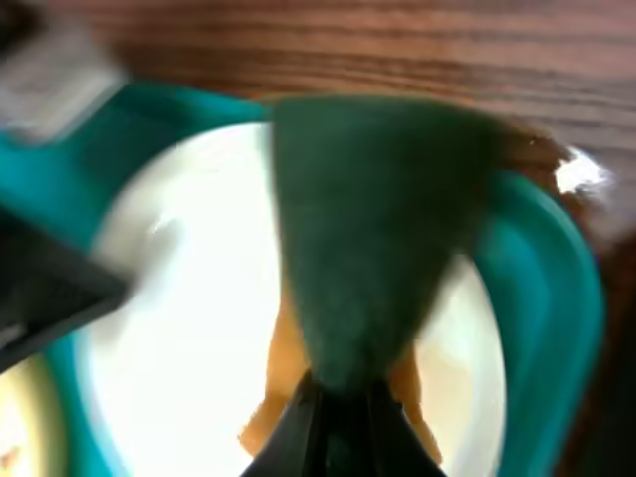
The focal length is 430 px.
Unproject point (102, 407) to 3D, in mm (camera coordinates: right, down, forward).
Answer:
(-109, 86, 224)

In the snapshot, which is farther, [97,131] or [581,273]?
[97,131]

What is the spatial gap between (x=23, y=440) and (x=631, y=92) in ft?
1.106

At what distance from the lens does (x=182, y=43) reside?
203mm

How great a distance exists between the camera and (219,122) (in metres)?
0.195

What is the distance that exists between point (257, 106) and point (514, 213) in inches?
4.45

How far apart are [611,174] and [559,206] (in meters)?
0.018

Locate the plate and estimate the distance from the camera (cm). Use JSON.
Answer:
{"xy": [187, 330], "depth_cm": 20.9}

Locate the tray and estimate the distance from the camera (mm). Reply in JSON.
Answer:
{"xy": [558, 292], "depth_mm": 137}

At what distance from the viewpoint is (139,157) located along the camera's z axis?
0.711ft

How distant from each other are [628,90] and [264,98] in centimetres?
13.6

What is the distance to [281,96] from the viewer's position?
0.602 feet

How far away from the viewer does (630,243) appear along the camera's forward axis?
0.441ft

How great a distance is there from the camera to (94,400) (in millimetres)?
226

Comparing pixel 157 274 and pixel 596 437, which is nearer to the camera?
pixel 596 437

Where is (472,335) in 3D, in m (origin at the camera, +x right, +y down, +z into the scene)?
(0.054, 0.034, 0.146)

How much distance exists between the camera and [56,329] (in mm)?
171

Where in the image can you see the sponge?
(372, 227)

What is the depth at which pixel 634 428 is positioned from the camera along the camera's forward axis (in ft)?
0.444
